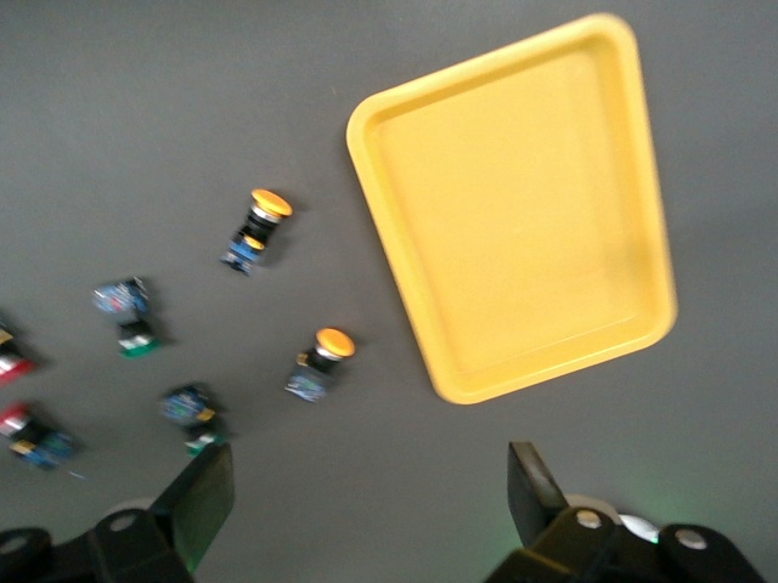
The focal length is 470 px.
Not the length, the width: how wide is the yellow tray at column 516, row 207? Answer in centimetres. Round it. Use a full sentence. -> The width across the yellow tray at column 516, row 207 works out to 27 centimetres.
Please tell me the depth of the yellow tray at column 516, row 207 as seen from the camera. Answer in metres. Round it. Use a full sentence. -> The yellow tray at column 516, row 207 lies at roughly 0.48 metres from the camera.
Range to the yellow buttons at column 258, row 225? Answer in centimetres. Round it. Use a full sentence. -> The camera is separated from the yellow buttons at column 258, row 225 by 44 centimetres.
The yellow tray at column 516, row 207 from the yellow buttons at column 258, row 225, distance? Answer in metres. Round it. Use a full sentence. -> The yellow tray at column 516, row 207 and the yellow buttons at column 258, row 225 sit about 0.25 metres from each other.
